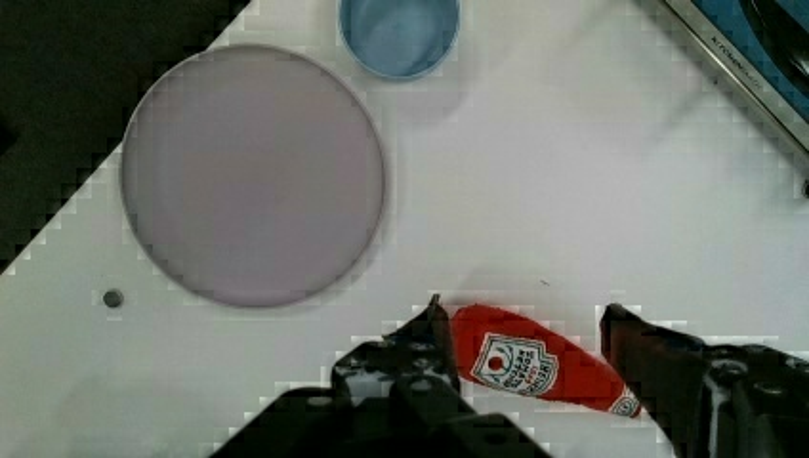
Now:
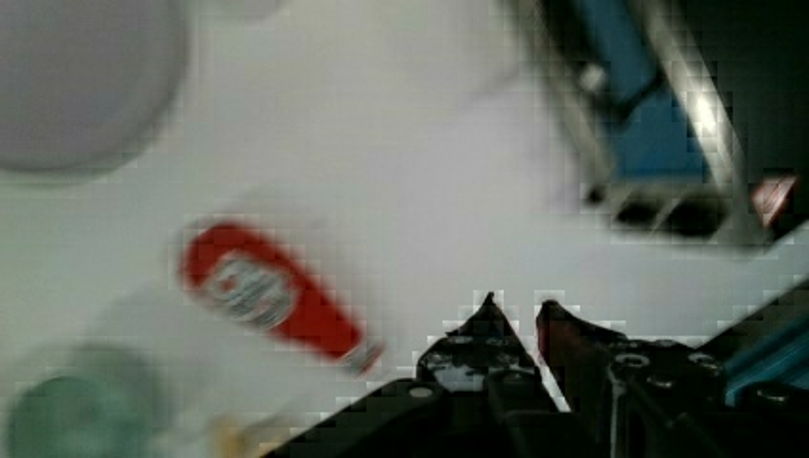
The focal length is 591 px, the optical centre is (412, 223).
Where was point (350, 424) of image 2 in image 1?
on the gripper
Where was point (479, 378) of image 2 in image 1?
on the gripper
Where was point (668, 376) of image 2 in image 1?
on the gripper
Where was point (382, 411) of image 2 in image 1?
on the gripper
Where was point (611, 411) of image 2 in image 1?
on the gripper
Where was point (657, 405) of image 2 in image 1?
on the gripper
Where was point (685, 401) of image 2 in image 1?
on the gripper
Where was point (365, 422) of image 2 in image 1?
on the gripper
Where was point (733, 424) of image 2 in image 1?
on the gripper
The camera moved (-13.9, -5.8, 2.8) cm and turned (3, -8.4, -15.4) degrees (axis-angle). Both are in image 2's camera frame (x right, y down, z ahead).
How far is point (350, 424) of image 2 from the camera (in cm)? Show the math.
Match in image 1: it moves with the camera, so can't triangulate
Depth: about 9.5 cm
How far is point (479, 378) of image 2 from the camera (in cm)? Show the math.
Match in image 1: it moves with the camera, so can't triangulate
Depth: about 11.6 cm
